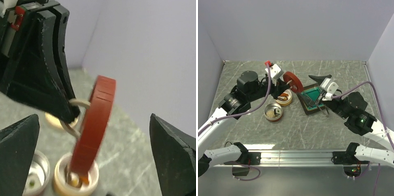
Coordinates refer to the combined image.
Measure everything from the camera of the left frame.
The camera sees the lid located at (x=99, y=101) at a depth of 7.8in.
